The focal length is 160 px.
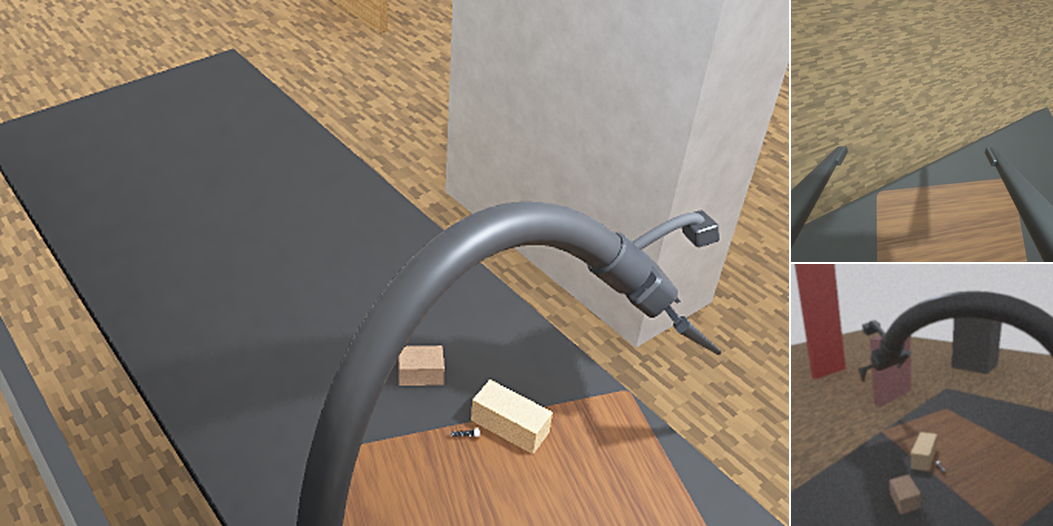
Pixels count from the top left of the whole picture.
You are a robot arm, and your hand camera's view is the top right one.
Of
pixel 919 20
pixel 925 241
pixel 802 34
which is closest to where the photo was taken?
pixel 925 241

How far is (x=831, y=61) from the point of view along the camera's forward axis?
109.9 centimetres

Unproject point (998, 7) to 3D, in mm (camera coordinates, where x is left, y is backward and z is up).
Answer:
(-744, -1579, 1199)

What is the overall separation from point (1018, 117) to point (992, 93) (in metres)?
0.30

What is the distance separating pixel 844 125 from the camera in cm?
102.9

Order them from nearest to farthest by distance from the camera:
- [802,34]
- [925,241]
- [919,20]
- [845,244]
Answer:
[845,244] → [925,241] → [802,34] → [919,20]

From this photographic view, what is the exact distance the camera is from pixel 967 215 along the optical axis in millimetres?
275

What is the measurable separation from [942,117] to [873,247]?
3.347 feet

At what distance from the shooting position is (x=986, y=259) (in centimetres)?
26.7

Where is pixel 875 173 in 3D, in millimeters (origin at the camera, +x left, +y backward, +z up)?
(292, -1009, -266)

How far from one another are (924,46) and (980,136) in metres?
0.83

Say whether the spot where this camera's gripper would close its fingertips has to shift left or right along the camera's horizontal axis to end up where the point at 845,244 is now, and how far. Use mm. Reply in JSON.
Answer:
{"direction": "left", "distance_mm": 104}

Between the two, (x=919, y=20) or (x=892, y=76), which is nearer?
(x=892, y=76)

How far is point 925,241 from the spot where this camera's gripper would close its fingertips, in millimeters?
202

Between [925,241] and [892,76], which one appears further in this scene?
[892,76]

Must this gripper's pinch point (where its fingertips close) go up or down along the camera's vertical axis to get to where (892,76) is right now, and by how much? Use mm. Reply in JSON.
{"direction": "up", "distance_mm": 409}

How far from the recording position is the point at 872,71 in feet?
3.77

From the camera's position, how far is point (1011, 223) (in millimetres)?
289

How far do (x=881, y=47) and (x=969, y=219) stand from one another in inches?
49.77

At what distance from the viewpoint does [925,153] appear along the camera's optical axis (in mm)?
1107

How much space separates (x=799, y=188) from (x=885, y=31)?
4.645 ft

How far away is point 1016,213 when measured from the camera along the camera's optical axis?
29.6 cm

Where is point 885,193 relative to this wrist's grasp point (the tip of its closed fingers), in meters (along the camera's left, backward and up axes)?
(0.053, -0.128, -0.084)

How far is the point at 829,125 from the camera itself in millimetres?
1010

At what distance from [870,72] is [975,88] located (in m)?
0.82

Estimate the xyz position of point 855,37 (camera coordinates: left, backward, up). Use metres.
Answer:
(0.483, -1.176, 0.680)
